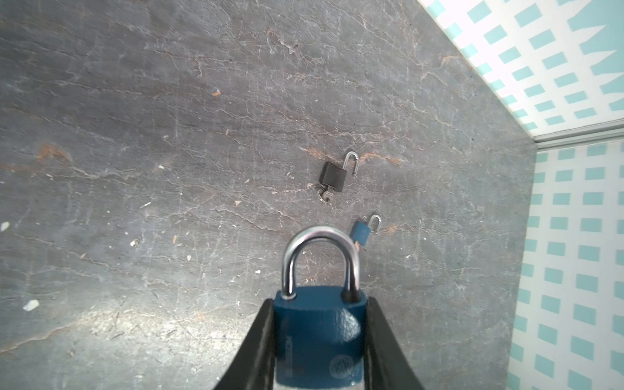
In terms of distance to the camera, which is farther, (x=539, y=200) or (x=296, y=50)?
(x=539, y=200)

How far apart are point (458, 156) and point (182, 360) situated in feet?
1.66

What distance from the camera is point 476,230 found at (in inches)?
17.28

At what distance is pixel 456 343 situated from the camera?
0.40 meters

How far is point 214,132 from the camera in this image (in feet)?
0.76

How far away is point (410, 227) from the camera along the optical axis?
1.169ft

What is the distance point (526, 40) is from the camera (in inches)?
16.64

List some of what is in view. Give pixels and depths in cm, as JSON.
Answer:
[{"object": "big blue padlock", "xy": [318, 334], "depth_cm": 7.8}]

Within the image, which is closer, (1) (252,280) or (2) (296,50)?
(1) (252,280)

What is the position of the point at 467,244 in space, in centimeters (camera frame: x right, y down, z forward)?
(29.5, 10.3, 42.4)

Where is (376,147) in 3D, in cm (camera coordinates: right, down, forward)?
(9.3, -5.8, 33.2)

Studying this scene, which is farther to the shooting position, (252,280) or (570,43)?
(570,43)

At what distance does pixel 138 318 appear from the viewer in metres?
0.20

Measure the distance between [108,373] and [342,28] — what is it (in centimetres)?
44.0

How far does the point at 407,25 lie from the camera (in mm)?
374

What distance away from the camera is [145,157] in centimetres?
20.4

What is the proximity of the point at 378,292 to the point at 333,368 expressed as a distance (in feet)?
0.88

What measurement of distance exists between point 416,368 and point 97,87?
1.713ft
